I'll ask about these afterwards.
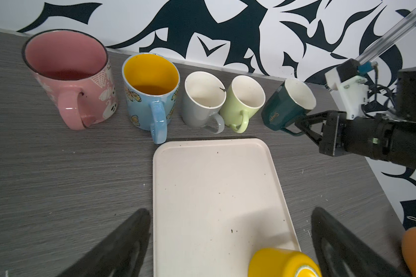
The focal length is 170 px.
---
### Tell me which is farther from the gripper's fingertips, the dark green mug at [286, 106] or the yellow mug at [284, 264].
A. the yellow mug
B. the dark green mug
B. the dark green mug

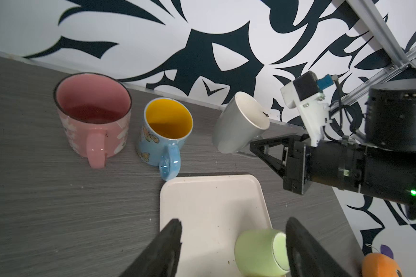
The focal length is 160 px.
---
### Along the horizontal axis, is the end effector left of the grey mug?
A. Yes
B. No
A. Yes

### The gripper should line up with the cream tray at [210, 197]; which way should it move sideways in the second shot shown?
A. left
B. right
A. left

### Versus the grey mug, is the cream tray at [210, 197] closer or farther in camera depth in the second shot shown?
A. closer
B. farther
B. farther

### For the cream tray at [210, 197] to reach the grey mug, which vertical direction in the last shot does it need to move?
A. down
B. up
B. up

